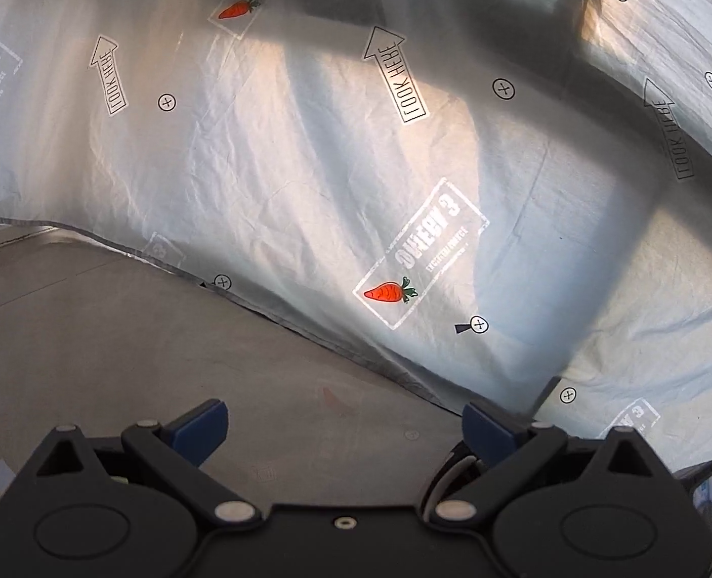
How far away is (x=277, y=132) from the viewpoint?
0.510 metres

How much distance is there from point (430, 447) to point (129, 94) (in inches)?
27.49

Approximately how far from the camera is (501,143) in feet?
1.387

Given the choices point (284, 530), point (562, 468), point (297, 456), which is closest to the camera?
point (284, 530)

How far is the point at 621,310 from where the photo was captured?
0.440 m

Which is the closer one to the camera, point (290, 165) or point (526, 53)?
point (526, 53)

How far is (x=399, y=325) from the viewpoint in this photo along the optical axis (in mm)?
548

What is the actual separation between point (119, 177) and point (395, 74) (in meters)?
0.476

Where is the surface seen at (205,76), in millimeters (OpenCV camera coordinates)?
(-237, -344, 498)

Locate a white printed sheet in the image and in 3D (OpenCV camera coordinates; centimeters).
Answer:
(340, 187), at (-2.1, -14.3, 51.5)

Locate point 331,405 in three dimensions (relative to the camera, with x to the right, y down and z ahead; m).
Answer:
(-0.029, 0.142, 0.443)

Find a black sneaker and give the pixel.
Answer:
(452,470)

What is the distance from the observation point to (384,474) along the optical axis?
36.7 centimetres

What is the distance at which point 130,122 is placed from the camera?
0.499 m

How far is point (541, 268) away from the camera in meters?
0.459

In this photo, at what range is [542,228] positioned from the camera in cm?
44.0

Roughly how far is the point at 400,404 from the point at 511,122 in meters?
0.401

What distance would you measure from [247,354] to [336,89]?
0.380 metres

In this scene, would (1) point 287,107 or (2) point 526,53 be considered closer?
(2) point 526,53
